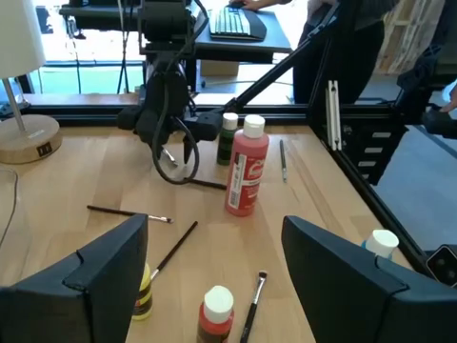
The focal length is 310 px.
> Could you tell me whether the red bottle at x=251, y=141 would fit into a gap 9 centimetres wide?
Yes.
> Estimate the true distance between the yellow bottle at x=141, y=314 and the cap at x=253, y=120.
Roughly 28.0 centimetres.
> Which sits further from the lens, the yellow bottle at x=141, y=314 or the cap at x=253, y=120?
The cap.
